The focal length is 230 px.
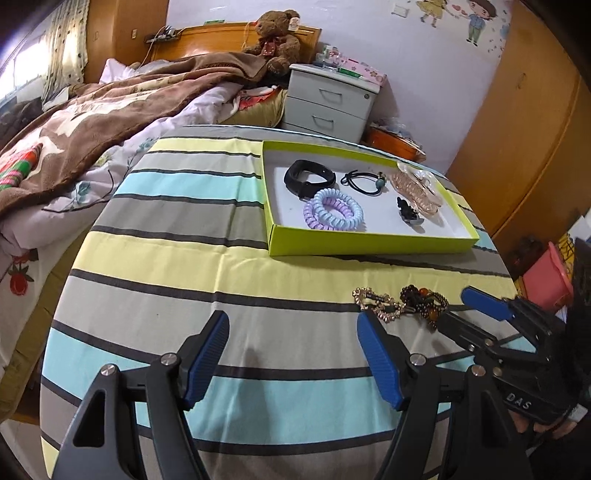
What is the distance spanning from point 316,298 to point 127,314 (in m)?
0.145

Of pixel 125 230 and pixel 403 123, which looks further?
pixel 403 123

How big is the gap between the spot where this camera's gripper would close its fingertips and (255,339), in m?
0.035

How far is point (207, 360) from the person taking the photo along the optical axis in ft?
0.277

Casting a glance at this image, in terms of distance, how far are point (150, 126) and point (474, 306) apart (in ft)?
2.233

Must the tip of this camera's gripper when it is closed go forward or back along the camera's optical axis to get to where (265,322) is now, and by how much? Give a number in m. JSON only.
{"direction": "forward", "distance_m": 0.021}

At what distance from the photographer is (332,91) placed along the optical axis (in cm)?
78.5

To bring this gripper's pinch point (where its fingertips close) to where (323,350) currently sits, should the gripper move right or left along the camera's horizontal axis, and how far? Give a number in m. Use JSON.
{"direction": "right", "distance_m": 0.022}

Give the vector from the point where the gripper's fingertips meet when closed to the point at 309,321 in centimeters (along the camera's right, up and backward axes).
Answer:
(1.3, -1.4, -2.8)

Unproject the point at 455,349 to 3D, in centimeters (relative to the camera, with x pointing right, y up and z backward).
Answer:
(15.6, -9.1, -16.1)

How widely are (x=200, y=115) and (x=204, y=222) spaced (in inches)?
19.60

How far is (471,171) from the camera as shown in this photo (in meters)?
0.841

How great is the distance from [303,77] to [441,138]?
939mm

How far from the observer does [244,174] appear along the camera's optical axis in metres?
0.251

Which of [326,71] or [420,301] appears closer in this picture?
[420,301]

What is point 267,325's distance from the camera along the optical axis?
0.151 m

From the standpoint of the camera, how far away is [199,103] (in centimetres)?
51.4

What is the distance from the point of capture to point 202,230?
18.9cm

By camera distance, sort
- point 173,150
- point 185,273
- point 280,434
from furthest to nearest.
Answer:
point 173,150 > point 185,273 > point 280,434

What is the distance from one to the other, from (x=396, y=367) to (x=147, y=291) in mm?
166

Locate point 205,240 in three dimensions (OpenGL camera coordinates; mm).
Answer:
(-74, 12, -184)

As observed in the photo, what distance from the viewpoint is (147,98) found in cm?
60.0

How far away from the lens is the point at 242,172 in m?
0.253

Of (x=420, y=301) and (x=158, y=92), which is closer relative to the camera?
(x=420, y=301)

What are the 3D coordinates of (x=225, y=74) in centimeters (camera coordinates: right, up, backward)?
(-25.1, 67.8, -62.8)

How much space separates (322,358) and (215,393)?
0.075 meters

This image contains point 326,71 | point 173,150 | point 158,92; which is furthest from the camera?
point 326,71
